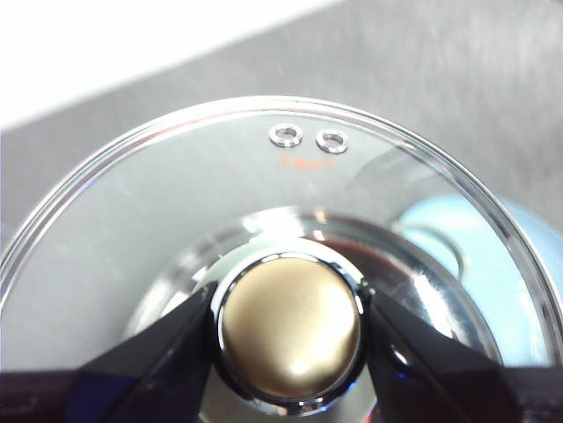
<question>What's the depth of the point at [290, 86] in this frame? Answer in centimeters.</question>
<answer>About 67.5 centimeters.</answer>
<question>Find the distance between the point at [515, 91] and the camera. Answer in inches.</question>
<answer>That's 25.4 inches.</answer>
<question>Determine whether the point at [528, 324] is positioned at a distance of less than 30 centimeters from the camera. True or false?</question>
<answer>True.</answer>
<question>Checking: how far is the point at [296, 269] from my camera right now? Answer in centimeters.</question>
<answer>Approximately 10.9 centimeters.</answer>
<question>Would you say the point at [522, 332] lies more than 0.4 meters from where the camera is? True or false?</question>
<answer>False.</answer>
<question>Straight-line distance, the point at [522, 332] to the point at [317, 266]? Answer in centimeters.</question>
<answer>They're about 11.7 centimeters apart.</answer>
